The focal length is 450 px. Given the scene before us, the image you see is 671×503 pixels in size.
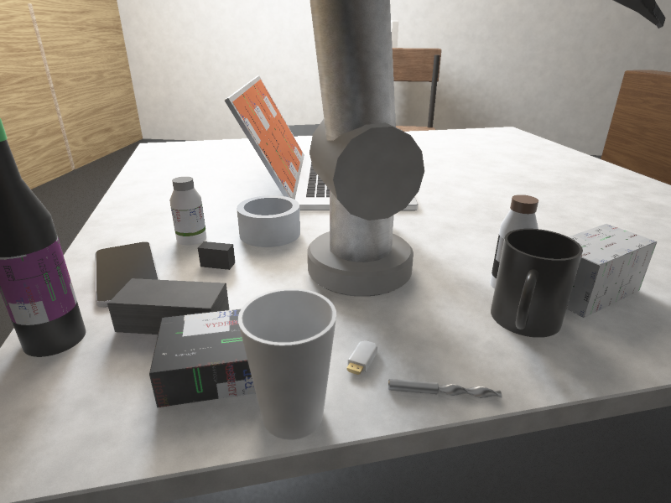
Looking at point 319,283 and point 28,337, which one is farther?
point 319,283

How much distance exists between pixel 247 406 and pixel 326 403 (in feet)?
0.234

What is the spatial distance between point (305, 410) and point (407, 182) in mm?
282

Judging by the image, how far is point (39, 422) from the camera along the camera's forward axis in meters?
0.388

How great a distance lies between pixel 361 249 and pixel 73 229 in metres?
2.271

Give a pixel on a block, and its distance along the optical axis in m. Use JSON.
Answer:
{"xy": [216, 255], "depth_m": 0.620}

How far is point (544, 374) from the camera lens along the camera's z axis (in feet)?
1.456

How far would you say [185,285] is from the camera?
51.5 centimetres

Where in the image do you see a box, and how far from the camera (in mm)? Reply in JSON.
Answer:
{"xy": [608, 267], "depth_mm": 509}

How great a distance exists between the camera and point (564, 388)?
427 mm

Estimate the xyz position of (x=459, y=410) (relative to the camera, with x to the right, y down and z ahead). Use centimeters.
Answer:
(11.0, 14.1, 40.2)

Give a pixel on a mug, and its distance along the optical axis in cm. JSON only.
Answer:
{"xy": [539, 272], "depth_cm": 46.1}

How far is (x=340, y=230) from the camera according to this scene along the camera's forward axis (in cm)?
56.6

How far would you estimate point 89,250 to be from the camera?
678 millimetres

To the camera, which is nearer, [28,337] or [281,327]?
[281,327]

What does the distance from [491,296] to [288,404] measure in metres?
0.326

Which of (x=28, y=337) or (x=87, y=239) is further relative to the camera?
(x=87, y=239)

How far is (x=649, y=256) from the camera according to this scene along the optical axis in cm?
55.6

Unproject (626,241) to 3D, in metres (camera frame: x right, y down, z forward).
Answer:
(0.354, -0.013, 0.550)

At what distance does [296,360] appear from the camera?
32.4cm
